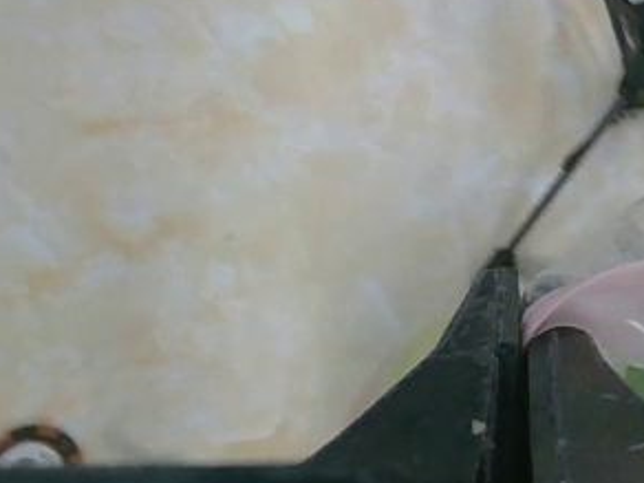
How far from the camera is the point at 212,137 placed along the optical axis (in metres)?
0.445

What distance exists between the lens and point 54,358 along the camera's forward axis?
42.0cm

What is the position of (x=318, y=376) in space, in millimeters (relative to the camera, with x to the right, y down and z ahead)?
(0, 55, 406)

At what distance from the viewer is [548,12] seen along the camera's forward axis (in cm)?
44.8

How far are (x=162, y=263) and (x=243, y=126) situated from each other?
0.071 metres

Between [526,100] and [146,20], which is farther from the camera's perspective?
[146,20]

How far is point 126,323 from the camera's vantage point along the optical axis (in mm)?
422

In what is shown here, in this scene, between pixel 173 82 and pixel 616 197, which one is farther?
pixel 173 82

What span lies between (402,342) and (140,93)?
0.548 feet

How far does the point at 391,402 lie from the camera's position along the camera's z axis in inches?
3.83

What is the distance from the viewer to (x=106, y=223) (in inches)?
17.20

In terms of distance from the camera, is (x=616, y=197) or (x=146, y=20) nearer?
(x=616, y=197)

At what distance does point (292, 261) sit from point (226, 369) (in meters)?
0.052

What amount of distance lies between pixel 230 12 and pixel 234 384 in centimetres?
17.7

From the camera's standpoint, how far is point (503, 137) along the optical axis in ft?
1.409

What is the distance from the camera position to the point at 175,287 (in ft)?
1.392

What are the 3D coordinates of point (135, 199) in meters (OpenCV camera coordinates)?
(-0.078, -0.019, 0.439)

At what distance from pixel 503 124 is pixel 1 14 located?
0.240m

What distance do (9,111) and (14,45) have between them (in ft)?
0.111

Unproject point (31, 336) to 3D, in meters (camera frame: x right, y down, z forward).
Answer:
(-0.115, 0.038, 0.425)

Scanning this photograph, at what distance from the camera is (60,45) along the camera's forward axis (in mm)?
468
